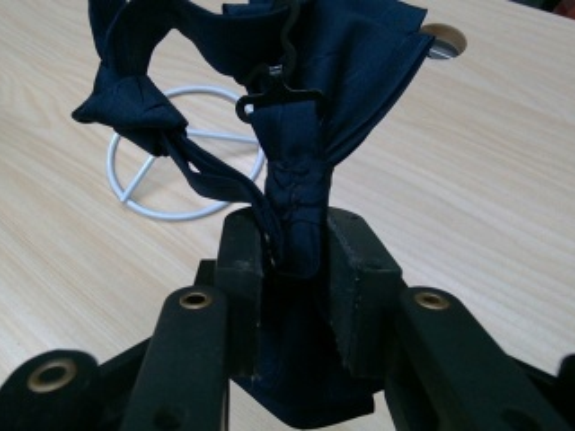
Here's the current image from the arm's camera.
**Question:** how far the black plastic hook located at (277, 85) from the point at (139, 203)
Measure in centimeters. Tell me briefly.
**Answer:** Roughly 24.5 cm in a straight line.

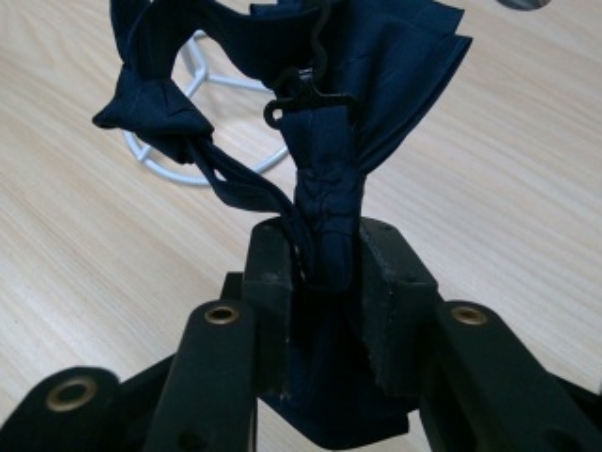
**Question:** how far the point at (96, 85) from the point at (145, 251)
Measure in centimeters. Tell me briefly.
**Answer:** Roughly 14.2 cm in a straight line.

